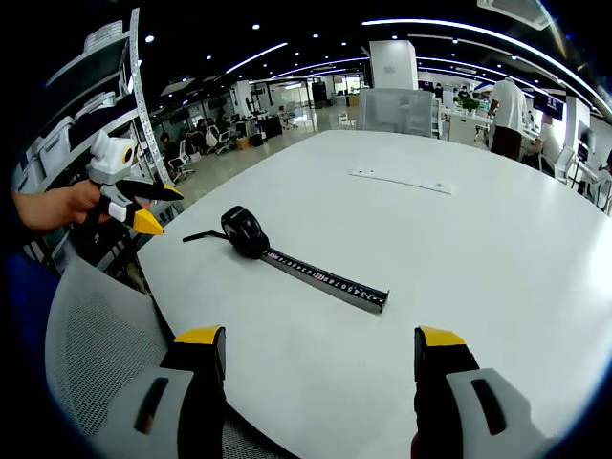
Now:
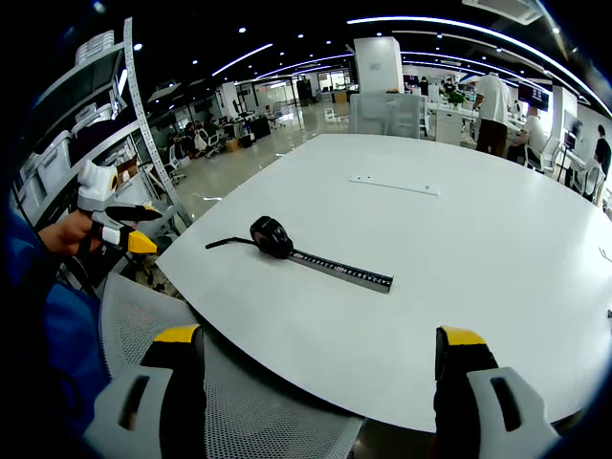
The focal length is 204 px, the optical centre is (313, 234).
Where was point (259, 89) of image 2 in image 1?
[274, 89]
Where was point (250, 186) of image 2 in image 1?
[242, 179]
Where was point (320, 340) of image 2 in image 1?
[280, 368]
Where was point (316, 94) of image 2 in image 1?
[330, 97]
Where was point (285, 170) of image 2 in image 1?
[282, 163]
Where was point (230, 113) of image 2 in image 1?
[243, 111]
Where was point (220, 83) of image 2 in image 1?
[235, 81]
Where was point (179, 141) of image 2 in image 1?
[190, 136]
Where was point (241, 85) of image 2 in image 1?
[256, 84]
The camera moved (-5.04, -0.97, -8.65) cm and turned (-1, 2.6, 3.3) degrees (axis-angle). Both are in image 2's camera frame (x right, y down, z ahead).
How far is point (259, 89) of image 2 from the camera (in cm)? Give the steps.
Match in image 1: (274, 89)
Lens distortion: too large to triangulate
Depth ≈ 516.8 cm
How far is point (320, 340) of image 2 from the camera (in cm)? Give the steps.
Match in image 1: (280, 368)
Lens distortion: too large to triangulate
Depth ≈ 29.0 cm
